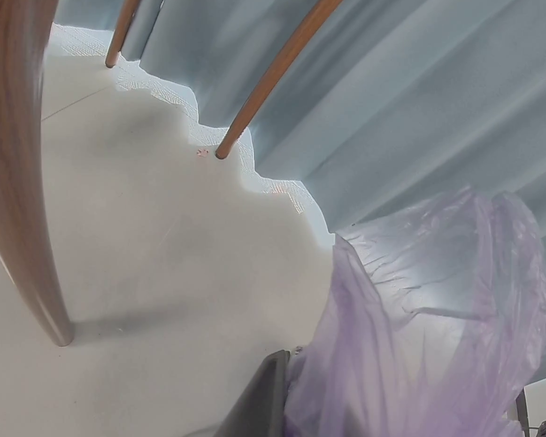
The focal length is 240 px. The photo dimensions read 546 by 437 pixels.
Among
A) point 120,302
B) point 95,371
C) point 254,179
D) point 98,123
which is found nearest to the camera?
point 95,371

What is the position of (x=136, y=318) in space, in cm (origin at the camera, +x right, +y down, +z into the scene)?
(-17.0, 12.2, 26.5)

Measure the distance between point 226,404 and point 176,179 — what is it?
363 millimetres

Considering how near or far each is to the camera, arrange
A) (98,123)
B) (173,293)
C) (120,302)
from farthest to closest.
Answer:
1. (98,123)
2. (173,293)
3. (120,302)

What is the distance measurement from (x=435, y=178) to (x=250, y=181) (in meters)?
0.424

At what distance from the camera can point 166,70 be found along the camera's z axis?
0.473 m

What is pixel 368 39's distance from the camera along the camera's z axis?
1.040 feet

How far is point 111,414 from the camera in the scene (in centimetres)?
18.6

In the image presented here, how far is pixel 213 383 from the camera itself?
0.899 feet

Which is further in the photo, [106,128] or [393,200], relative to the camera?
[393,200]

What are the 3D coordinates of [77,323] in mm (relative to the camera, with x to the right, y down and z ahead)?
(-225, 117, 218)

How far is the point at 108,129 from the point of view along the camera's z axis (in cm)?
37.3

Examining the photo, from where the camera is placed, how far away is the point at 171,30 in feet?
1.318

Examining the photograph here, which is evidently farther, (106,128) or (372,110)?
(372,110)

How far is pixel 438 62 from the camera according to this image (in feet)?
1.145

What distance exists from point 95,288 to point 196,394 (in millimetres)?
181

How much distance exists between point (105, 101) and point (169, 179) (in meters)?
0.220

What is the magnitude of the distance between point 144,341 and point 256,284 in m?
0.199

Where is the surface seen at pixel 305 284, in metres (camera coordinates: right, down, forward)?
(0.064, 0.131, 0.470)

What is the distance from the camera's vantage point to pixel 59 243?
0.247 meters

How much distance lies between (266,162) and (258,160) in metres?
0.022

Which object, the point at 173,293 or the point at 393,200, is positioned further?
the point at 393,200

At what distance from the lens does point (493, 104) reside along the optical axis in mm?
293
